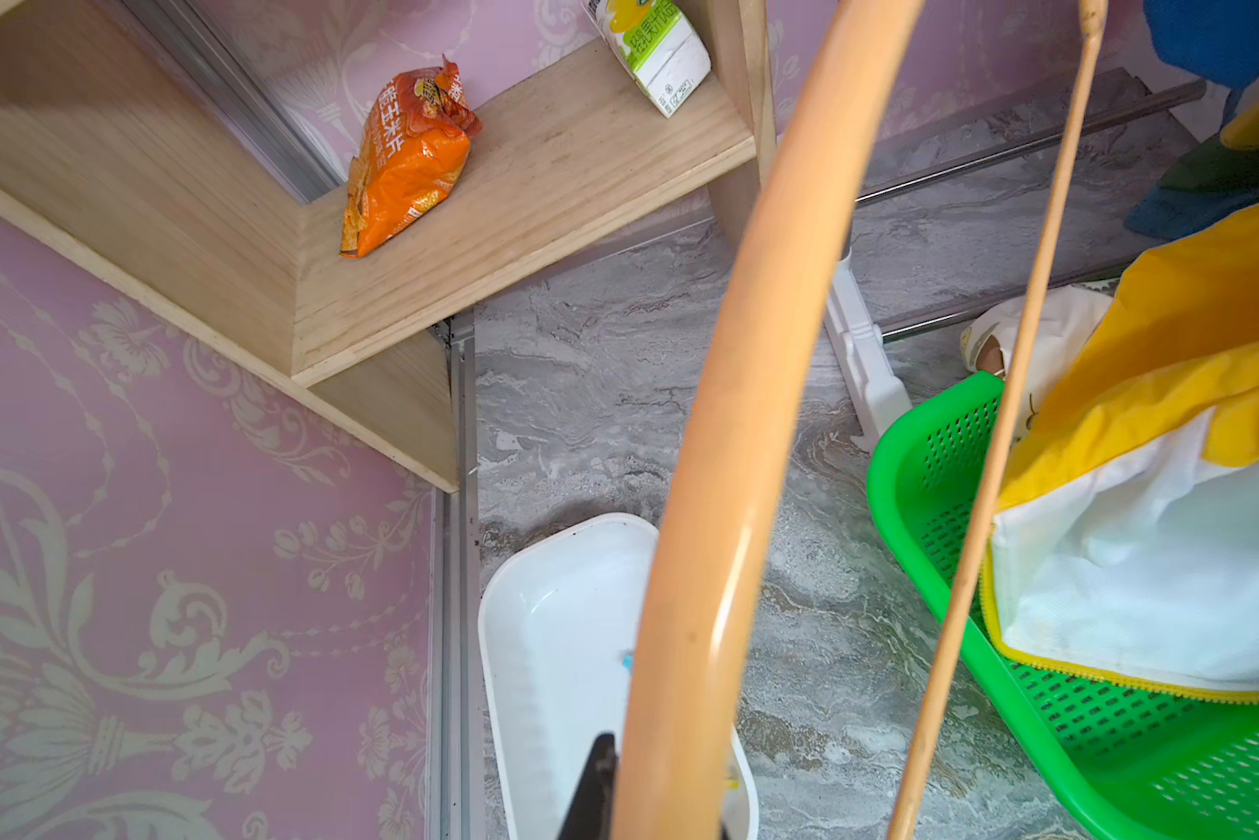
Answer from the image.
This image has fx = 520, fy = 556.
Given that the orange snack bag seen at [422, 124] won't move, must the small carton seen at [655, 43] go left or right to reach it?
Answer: Left.
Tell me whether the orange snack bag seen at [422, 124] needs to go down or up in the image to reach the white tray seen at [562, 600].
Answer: Down.
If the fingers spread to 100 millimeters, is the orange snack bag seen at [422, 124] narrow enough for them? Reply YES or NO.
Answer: YES.
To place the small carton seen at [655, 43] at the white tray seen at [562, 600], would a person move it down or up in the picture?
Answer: Down.
